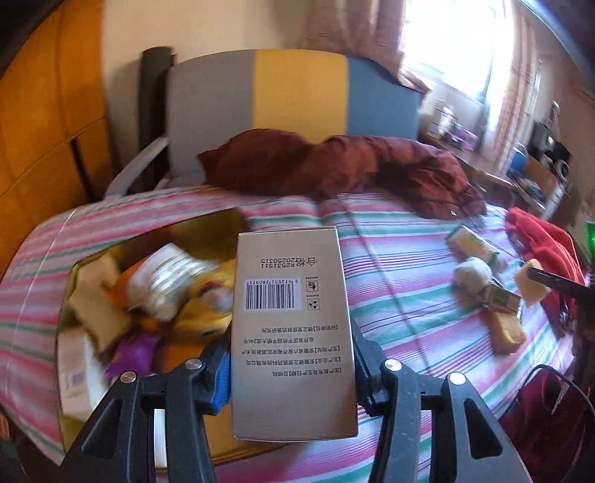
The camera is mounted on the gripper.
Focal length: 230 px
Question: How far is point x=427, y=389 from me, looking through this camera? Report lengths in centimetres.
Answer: 6.2cm

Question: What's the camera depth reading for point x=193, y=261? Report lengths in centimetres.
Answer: 24.2cm

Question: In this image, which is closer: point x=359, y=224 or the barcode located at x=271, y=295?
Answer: The barcode located at x=271, y=295

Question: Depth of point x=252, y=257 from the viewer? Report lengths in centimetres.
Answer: 11.2cm

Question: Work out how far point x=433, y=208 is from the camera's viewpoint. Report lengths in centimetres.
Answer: 42.9cm

